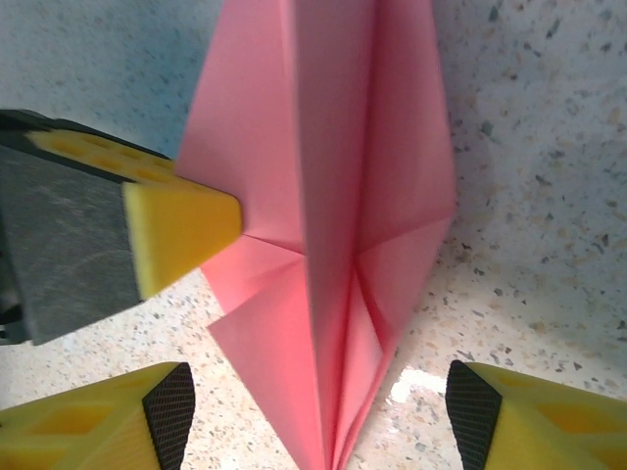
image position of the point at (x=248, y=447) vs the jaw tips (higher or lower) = lower
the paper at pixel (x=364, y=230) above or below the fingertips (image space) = above
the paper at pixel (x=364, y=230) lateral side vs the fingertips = right
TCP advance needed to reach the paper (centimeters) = 4.3
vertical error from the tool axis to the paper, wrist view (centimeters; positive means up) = 2.0
